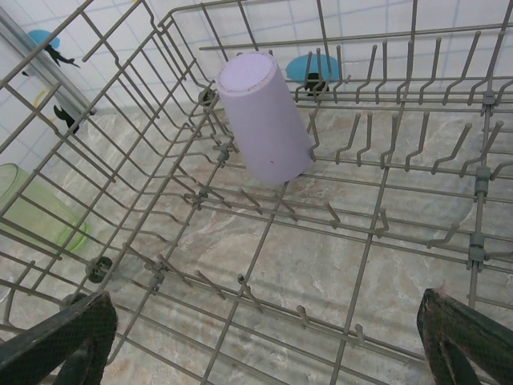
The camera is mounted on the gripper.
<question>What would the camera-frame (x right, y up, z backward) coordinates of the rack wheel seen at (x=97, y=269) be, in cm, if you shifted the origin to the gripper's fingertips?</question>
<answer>(-21.1, -6.3, -30.7)</answer>
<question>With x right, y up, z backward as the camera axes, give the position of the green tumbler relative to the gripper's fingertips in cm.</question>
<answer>(-30.4, 0.9, -30.0)</answer>
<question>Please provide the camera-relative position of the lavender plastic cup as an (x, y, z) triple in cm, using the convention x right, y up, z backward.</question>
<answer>(0.7, 6.6, -30.1)</answer>
